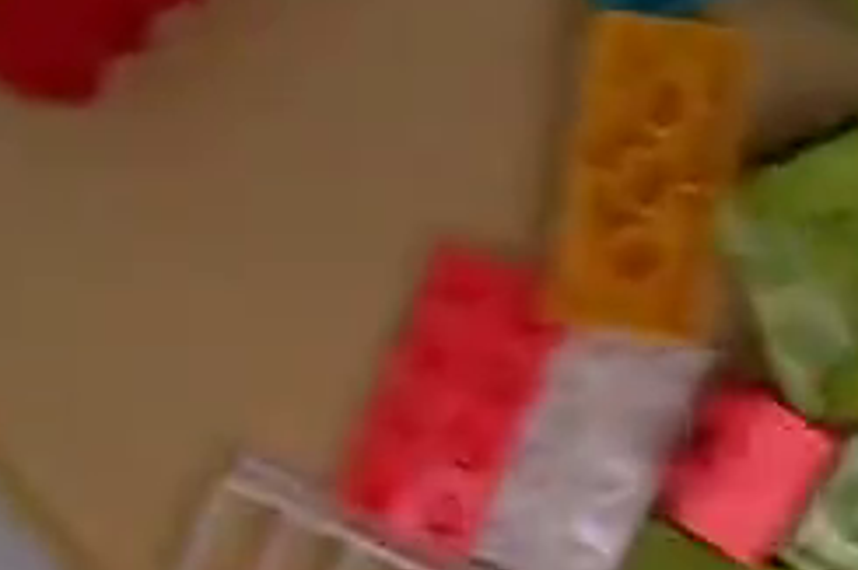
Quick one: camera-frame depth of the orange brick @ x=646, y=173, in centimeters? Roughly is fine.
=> Roughly 28 cm from the viewpoint.
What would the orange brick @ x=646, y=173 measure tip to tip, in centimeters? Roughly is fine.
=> About 6 cm.
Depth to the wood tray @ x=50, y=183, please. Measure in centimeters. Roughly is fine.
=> Around 31 cm.
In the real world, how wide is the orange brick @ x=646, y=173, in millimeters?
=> It measures about 33 mm.
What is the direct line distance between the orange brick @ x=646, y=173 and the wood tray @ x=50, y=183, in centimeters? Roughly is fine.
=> Looks like 14 cm.
